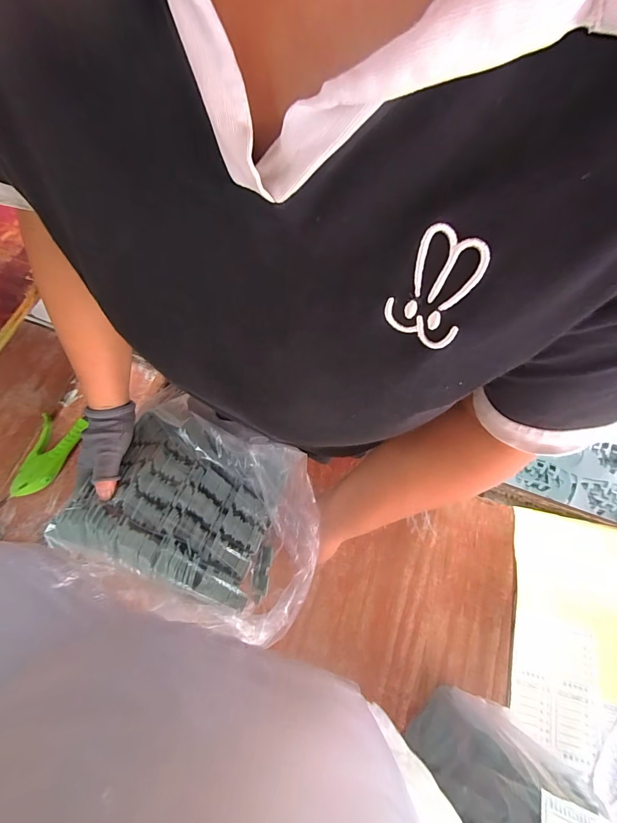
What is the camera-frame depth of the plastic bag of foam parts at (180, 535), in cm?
39.6
